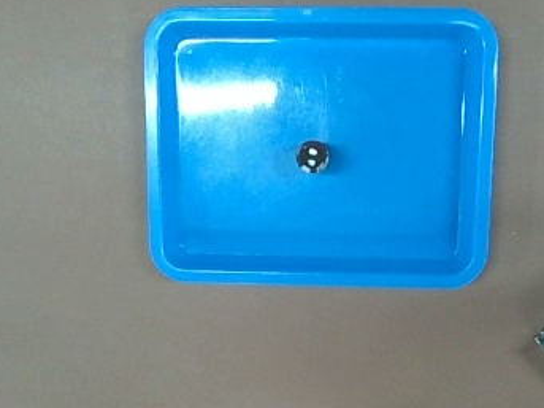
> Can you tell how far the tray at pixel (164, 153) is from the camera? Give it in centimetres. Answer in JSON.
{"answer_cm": 61.1}
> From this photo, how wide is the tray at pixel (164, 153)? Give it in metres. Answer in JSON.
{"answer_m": 0.334}
